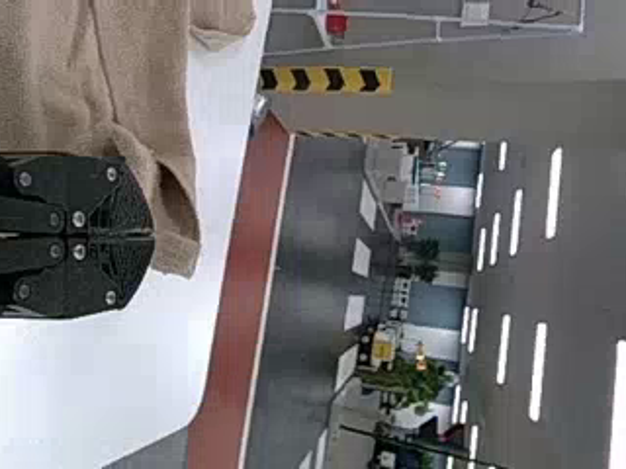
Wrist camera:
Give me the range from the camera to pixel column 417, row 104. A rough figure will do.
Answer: 234 centimetres
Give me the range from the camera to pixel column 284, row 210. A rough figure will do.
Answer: 332 centimetres
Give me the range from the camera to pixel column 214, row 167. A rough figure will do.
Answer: 51 centimetres
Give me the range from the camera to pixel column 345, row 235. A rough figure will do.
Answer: 579 centimetres
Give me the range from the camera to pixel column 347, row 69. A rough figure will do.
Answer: 221 centimetres
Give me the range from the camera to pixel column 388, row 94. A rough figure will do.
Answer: 228 centimetres
